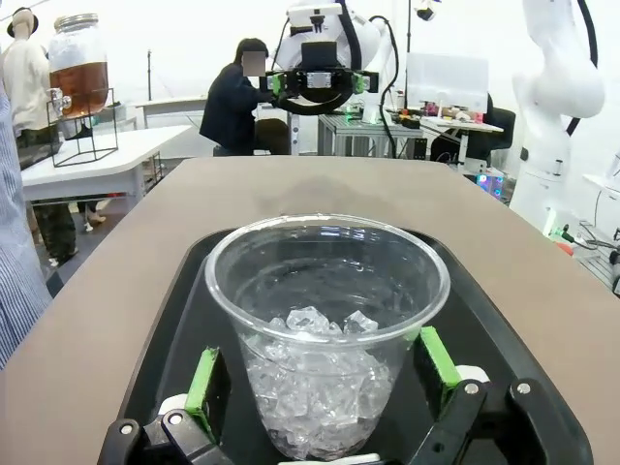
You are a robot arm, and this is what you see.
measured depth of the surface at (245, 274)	14.6 cm
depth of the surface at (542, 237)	43.7 cm
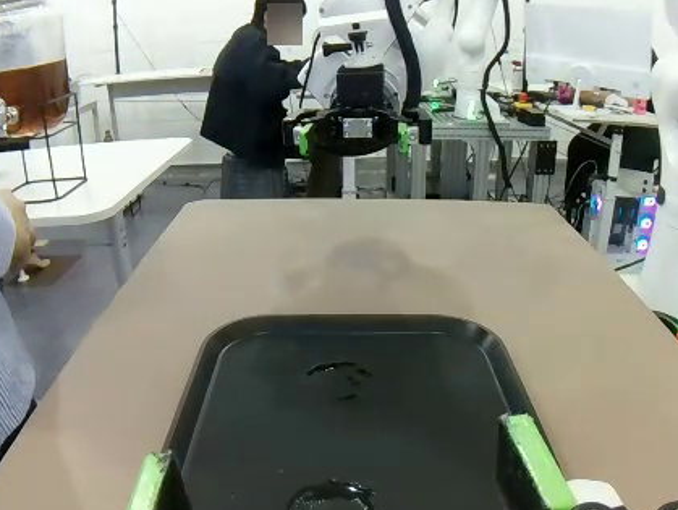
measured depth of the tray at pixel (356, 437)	41.2 cm
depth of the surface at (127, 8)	373.0 cm
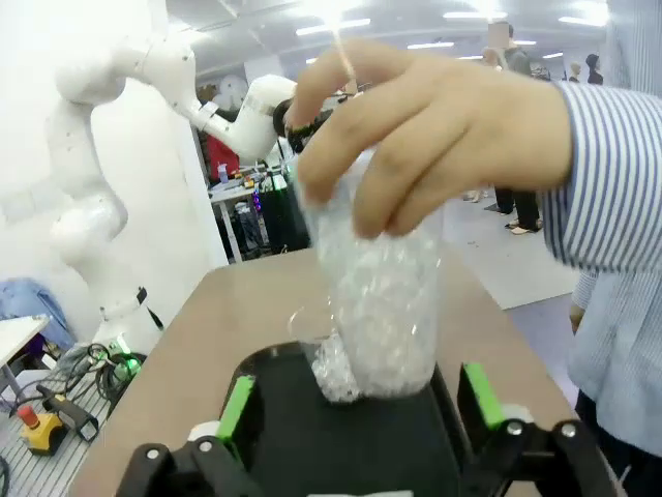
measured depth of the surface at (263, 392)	44.9 cm
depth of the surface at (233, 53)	466.9 cm
